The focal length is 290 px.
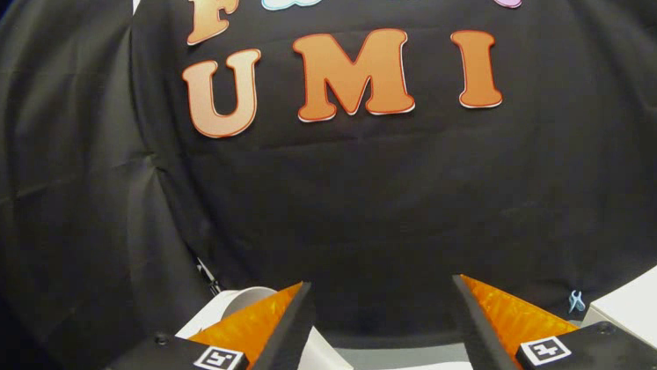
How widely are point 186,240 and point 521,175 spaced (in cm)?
123.3

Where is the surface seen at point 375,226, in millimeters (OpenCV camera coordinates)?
(152, 158, 927)

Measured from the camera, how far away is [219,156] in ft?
3.19

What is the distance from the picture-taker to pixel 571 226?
0.80 m

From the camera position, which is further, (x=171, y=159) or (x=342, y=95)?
(x=171, y=159)

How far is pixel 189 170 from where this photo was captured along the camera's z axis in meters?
1.01

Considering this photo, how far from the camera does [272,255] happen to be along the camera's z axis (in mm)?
1041

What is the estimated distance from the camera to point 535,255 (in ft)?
2.81

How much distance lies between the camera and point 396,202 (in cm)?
89.6

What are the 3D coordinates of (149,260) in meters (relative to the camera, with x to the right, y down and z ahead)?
(-0.631, 0.297, 0.818)

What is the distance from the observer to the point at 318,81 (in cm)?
85.0

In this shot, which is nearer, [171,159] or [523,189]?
[523,189]

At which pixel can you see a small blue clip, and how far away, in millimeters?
(576, 301), 805 millimeters

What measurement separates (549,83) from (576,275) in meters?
0.92

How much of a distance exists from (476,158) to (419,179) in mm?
208

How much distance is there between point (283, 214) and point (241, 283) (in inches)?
17.14

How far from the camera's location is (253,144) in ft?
3.04
